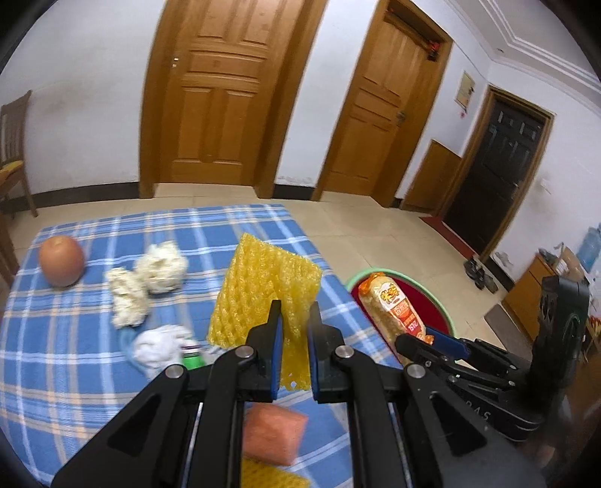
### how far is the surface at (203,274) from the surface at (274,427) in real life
~8.5 in.

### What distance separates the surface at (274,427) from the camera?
~5.3 in.

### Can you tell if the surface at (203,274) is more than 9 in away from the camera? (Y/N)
Y.

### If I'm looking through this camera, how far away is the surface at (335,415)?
~7.4 in.

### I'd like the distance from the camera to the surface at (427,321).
~16.4 in.

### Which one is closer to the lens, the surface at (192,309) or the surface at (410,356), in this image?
The surface at (410,356).

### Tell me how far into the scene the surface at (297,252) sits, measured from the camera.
~14.9 in.

